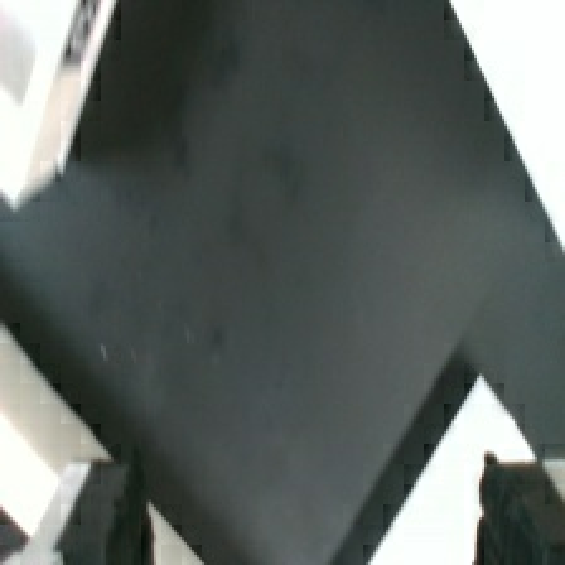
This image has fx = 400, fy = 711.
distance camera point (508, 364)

It's about 22.9 cm away.

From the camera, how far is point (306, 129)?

Roughly 19.4 cm from the viewpoint.

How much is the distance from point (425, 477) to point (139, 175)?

Just about 18.3 cm.

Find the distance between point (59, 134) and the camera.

The depth is 16.7 cm.

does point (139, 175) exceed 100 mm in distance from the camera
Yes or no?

yes

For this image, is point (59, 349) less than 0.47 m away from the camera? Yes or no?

yes

